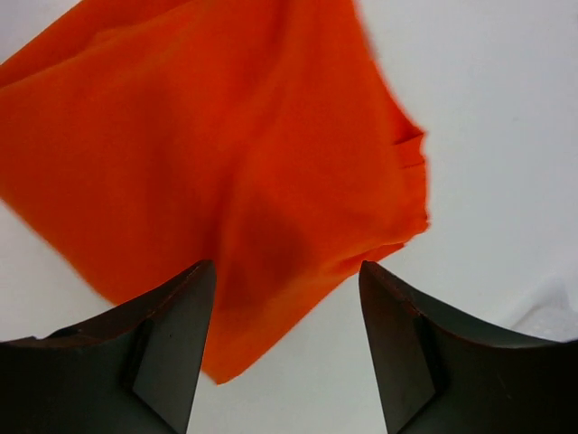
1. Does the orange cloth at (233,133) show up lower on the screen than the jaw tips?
no
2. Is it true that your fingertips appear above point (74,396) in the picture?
yes
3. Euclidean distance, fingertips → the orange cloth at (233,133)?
roughly 87 mm
